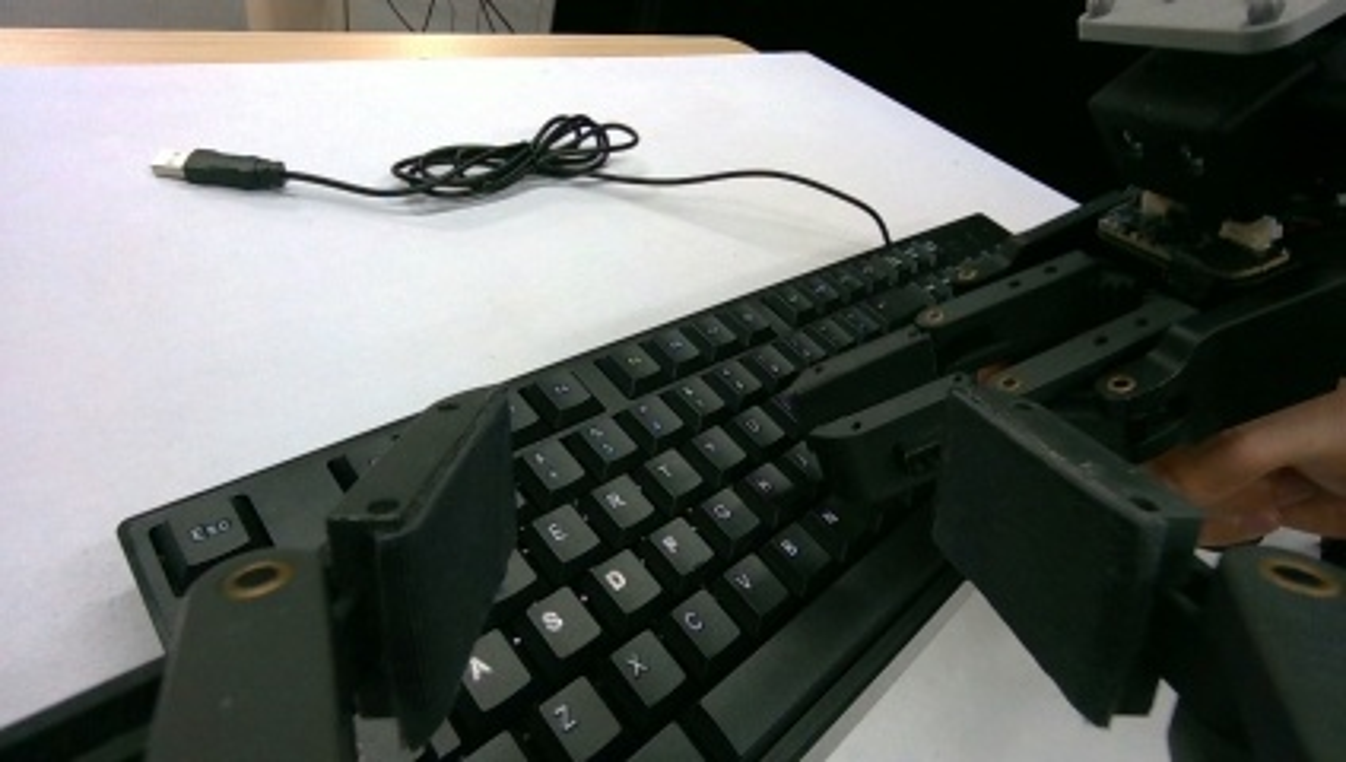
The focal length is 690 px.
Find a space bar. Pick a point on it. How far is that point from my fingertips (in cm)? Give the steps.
Where the fingertips would meet: at (731, 427), depth ≈ 11.4 cm
Space bar: at (753, 706), depth ≈ 15.6 cm
Forward = object depth - fingertip depth = 15.6 - 11.4 = 4.2 cm
Right of the fingertips ≈ 0.9 cm
Down from the fingertips ≈ 6.6 cm
Total distance = √(forward² + right² + down²) = √(4.2² + 0.9² + 6.6²) = 7.9 cm
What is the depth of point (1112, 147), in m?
0.171
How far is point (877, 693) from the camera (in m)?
0.185
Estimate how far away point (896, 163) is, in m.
0.495
